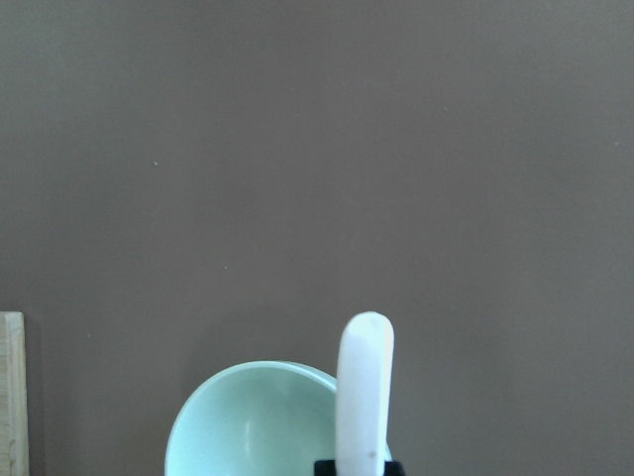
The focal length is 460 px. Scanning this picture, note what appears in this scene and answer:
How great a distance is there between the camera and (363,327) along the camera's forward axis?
0.16 metres

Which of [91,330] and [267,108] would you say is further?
[91,330]

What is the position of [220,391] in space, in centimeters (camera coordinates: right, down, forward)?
(-5.6, 8.9, 26.3)

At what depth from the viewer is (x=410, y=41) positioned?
0.933 ft

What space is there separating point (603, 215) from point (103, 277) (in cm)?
33.9

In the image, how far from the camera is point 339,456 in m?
0.15

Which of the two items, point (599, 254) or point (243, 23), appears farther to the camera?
point (243, 23)

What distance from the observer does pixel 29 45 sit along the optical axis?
0.38 meters

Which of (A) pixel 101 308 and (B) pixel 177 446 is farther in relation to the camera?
(A) pixel 101 308

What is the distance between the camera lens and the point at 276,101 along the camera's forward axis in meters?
0.31

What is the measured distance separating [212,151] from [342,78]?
10.4 cm

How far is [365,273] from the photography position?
289mm

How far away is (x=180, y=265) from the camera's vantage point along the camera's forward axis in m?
0.33

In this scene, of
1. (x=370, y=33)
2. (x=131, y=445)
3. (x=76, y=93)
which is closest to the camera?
(x=370, y=33)

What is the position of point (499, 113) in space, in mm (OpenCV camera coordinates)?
(106, -72, 267)

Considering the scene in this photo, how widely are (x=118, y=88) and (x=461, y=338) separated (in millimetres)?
307

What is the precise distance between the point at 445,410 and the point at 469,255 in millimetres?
93

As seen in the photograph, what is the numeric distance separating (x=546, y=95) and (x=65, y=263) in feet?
1.18

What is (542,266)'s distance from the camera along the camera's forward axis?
0.26 metres

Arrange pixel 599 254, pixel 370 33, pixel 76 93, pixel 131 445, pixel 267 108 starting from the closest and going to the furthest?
pixel 599 254 → pixel 370 33 → pixel 267 108 → pixel 131 445 → pixel 76 93

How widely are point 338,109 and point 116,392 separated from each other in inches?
10.37

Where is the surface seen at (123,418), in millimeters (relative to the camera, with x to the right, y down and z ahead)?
(-146, 136, 342)

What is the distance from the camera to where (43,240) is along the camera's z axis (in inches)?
14.64
